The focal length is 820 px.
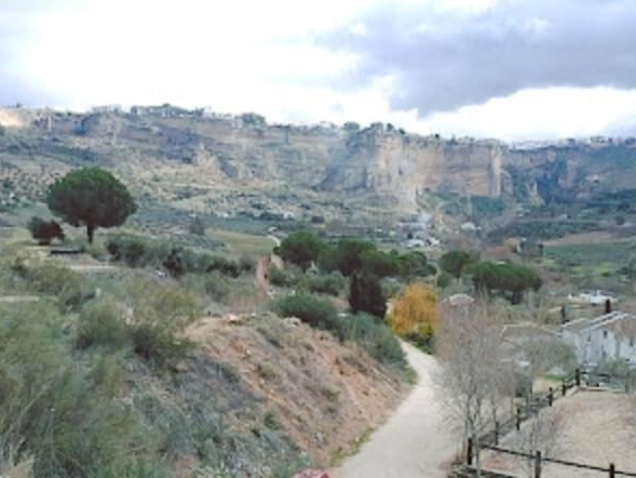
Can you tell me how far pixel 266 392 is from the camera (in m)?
20.1

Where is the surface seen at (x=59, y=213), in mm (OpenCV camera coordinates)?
(-13155, -1292, 41502)

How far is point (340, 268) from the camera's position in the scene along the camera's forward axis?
51.3m

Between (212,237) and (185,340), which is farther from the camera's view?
(212,237)

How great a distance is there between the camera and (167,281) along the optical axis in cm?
2835

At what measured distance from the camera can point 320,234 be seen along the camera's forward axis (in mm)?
76439

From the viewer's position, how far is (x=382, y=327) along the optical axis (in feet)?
112

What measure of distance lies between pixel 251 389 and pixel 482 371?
5.43 meters

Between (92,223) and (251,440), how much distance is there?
27.6 metres

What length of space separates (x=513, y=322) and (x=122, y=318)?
66.3ft

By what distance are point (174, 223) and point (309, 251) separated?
2032 centimetres

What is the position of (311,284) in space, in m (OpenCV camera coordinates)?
(-0.36, 2.58, 45.84)

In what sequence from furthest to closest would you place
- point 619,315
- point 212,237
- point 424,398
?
point 212,237
point 619,315
point 424,398

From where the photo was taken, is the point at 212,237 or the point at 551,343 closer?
the point at 551,343

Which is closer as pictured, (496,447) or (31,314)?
(31,314)

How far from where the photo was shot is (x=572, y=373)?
102 ft

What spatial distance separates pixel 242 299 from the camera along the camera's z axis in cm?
3280

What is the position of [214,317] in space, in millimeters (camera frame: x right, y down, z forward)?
(-3125, 2361, 24564)

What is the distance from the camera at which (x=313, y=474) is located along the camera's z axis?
6316 mm

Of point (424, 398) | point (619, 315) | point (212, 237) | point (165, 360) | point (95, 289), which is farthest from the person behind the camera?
point (212, 237)

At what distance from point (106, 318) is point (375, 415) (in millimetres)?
10887

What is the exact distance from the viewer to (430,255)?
262ft

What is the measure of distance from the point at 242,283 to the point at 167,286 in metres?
17.8
